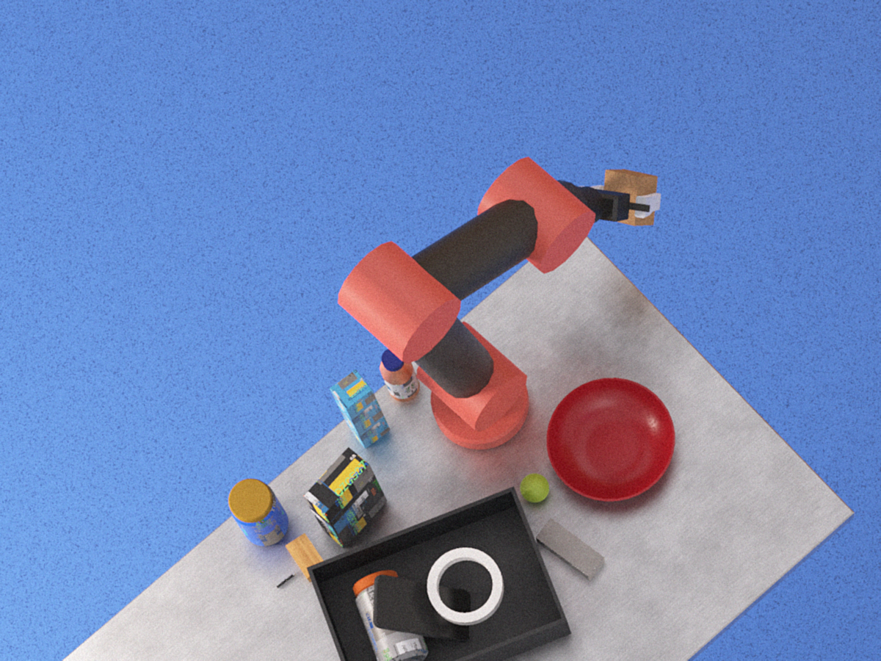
> Depth to the phone at (417,608), please.
The camera's distance to the phone at (417,608) comes out to 4.18 m.
> Tell me if the box at (360,408) is nearer to the camera than 9 m.
Yep
> Camera-wise, pixel (316,301) or the block at (570,549), which is closer?
When pixel (316,301) and the block at (570,549) are compared by distance to the camera, the closer is the block at (570,549).
> Which is closest to the camera between pixel (479,294) and the jar at (258,512)?
Out of pixel (479,294) and the jar at (258,512), closest to the camera is the jar at (258,512).
> Work out how far pixel (614,485) is from the camera's viewpoint.
The distance between the lens and pixel (614,485) is 4.25 m.
> What's the distance between the block at (570,549) and pixel (316,301)?
The 3D distance between the block at (570,549) and pixel (316,301) comes to 1.12 m.
